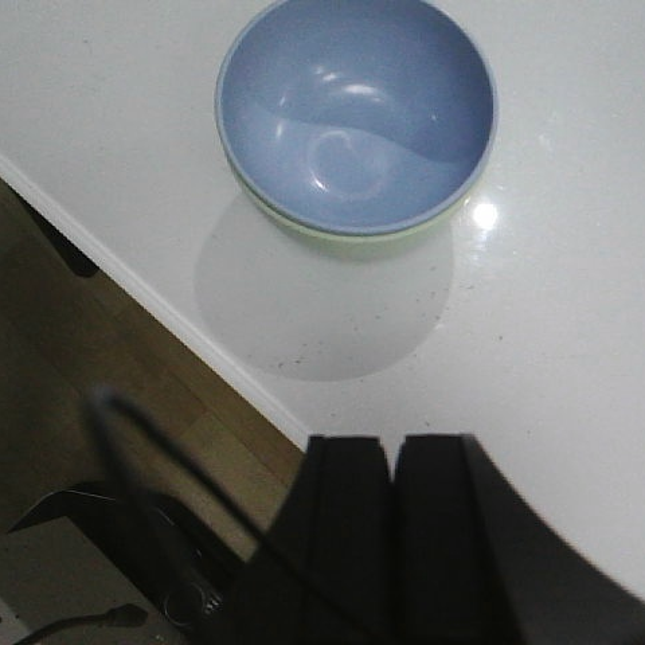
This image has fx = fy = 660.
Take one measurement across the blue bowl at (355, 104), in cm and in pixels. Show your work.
Actual span: about 13.3 cm
Edges: (217, 118), (495, 118)
Span in pixels = 495 - 217 = 278 px
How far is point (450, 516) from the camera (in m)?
0.092
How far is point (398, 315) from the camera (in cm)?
35.4
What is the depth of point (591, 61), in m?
0.429
